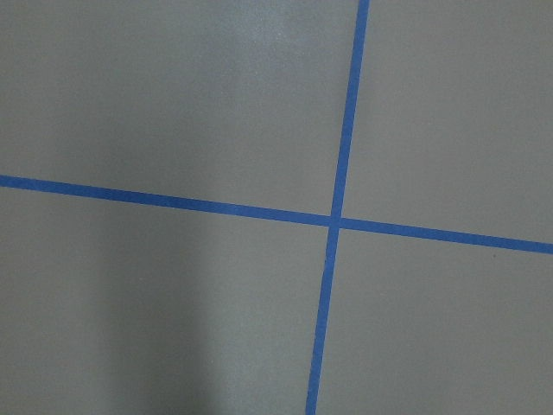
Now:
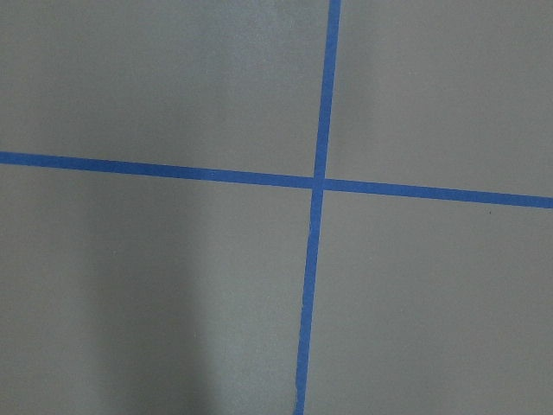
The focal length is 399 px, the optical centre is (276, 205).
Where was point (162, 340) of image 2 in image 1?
[179, 365]
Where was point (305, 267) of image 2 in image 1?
[319, 300]
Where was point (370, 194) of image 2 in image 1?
[382, 233]
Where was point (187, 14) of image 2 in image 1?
[220, 60]
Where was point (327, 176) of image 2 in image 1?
[343, 216]
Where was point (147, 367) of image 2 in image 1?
[164, 390]
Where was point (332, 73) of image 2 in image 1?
[351, 120]
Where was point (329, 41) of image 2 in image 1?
[350, 90]
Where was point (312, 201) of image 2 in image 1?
[328, 238]
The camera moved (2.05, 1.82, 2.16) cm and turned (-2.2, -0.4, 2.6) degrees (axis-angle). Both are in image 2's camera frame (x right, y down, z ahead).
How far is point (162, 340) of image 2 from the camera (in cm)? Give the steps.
Same point in image 1: (179, 365)
Lens distortion: small
With the camera's turn undone = (179, 365) rotated by (2.2, 0.4, -2.6) degrees = (190, 351)
Parallax in x = 190 - 162 = 28 px
Pixels from centre = 190 - 276 = -86 px
Depth = (focal length * move right - pixels from centre * move ahead) / parallax = (399 * 2.05 - (-86) * 2.16) / 28 = (817.95 - (-185.76)) / 28 = 1003.71 / 28 = 35.8 cm
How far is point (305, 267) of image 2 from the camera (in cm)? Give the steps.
Same point in image 1: (319, 300)
Lens distortion: small
With the camera's turn undone = (319, 300) rotated by (2.2, 0.4, -2.6) degrees = (325, 282)
Parallax in x = 325 - 305 = 20 px
Pixels from centre = 325 - 276 = 49 px
Depth = (focal length * move right - pixels from centre * move ahead) / parallax = (399 * 2.05 - 49 * 2.16) / 20 = (817.95 - 105.84) / 20 = 712.11 / 20 = 35.6 cm
